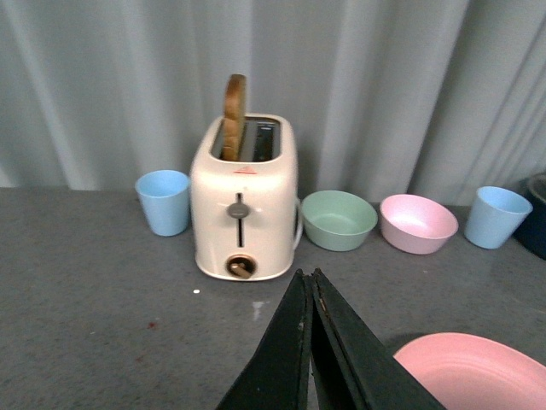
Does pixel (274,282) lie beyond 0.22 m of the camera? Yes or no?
Yes

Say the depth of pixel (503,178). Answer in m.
0.629 m

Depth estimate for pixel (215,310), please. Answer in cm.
42.9 cm

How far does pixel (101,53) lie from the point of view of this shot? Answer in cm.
51.2 cm

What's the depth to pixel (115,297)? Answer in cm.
43.8 cm

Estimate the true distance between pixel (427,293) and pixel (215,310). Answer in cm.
29.1 cm

